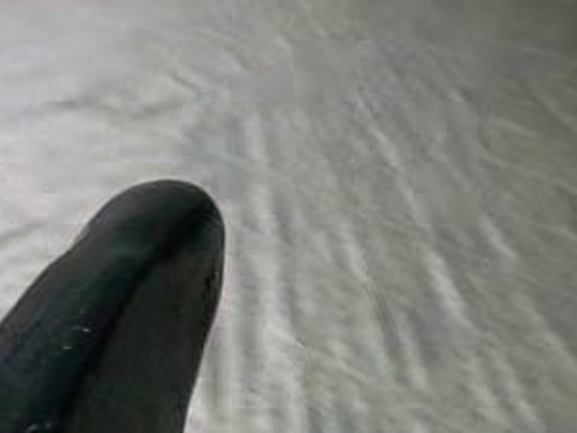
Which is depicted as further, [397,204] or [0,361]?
[397,204]

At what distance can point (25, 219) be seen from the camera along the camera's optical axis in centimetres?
74.6

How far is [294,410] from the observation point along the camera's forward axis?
1.814ft

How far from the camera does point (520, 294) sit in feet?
2.160

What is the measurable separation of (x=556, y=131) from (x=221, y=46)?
18.52 inches

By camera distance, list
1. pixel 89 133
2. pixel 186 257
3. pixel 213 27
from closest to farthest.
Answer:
pixel 186 257
pixel 89 133
pixel 213 27

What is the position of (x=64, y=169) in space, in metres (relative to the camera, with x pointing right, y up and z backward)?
(-0.218, 0.047, -0.820)

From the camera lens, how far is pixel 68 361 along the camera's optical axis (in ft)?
0.227

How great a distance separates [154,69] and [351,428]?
2.032ft

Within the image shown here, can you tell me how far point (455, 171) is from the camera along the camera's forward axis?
0.832m

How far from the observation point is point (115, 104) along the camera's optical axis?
37.00 inches

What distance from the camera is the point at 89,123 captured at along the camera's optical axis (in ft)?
2.948

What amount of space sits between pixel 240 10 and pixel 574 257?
0.709 meters

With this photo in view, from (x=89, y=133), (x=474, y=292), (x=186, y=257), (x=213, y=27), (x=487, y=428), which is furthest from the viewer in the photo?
(x=213, y=27)

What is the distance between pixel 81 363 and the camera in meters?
0.069

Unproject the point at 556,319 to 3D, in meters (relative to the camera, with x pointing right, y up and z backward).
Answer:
(0.224, -0.087, -0.631)

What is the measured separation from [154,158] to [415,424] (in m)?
0.428

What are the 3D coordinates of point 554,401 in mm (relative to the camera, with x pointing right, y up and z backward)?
(195, -137, -554)

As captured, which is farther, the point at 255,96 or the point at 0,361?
the point at 255,96

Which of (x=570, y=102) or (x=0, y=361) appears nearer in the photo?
(x=0, y=361)

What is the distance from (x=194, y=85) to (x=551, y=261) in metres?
0.499

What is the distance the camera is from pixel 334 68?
1047 millimetres

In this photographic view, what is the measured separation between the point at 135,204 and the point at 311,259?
1.985ft
